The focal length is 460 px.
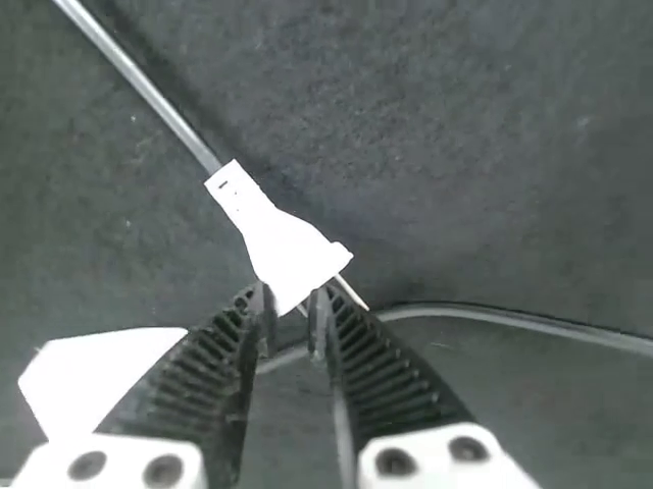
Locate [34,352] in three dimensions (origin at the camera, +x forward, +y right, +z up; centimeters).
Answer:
(15.2, -9.4, -3.8)

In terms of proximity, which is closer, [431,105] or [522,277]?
[431,105]

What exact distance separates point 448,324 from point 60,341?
126mm

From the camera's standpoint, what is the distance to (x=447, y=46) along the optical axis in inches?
4.59

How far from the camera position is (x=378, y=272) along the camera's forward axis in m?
0.14

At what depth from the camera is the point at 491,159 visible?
129mm

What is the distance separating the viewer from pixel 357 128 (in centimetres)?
12.4

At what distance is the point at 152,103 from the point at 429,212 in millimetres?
81

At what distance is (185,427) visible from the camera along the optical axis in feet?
0.27

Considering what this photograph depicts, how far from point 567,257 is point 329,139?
82 millimetres

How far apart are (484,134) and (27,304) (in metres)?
0.14

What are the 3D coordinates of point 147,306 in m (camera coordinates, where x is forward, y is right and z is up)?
(0.146, -0.054, -0.021)

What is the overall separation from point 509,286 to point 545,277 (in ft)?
0.04

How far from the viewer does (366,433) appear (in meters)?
0.08

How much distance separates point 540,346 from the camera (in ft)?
0.51

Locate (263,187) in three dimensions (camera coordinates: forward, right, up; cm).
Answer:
(13.0, -1.6, 1.4)

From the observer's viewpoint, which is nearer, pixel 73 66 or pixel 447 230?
pixel 73 66

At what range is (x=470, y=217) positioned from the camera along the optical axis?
0.445 ft

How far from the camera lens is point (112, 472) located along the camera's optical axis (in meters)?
0.07

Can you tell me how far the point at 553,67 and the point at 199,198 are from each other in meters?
0.10

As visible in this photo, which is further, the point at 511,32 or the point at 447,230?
the point at 447,230
